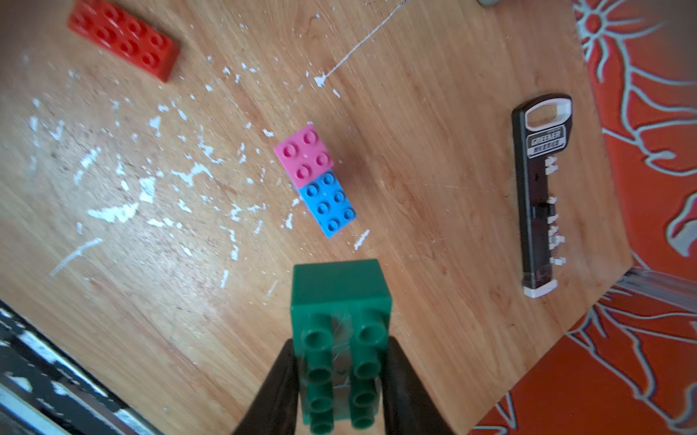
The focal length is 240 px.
1. For which would a laser rangefinder at the camera measure a longer light flight time: the multicoloured stacked-brick assembly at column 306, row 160 or the green lego brick at column 339, row 299?
1: the green lego brick 2: the multicoloured stacked-brick assembly
2: the multicoloured stacked-brick assembly
2. Which is safer from a crop that removes the bottom part of the photo, the blue block at column 323, row 194 or the green lego brick at column 339, row 299?
1: the green lego brick 2: the blue block
2: the blue block
